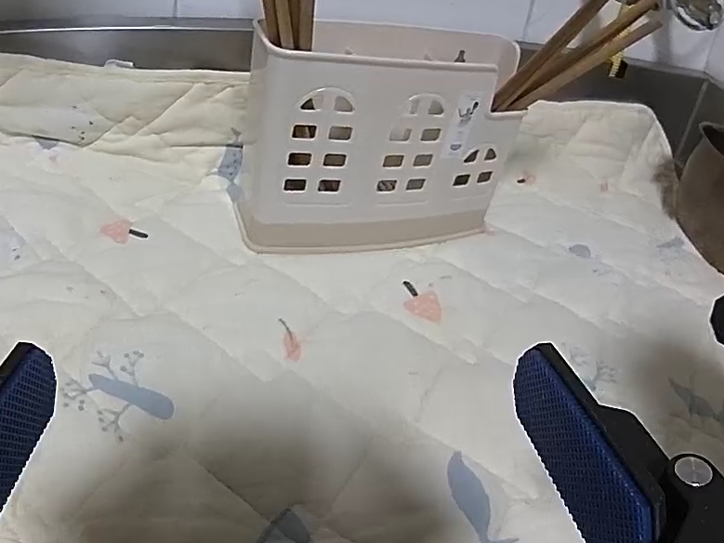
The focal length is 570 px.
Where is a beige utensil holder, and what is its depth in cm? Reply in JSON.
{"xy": [374, 142], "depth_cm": 35.1}
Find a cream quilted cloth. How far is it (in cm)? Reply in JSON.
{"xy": [286, 507], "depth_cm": 23.1}
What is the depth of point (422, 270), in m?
0.384
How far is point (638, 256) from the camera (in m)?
0.424
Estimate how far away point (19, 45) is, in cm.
38.5
